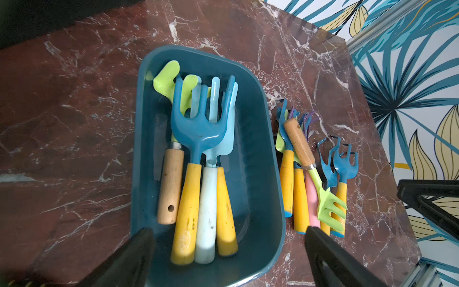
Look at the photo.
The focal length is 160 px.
Quick check: width of the yellow rake handle seen at (x=186, y=213)?
Answer: roughly 2.2 cm
checking depth order, the storage box seen at (x=250, y=186) or the yellow rake handle seen at (x=186, y=213) nearer the camera?
Answer: the yellow rake handle
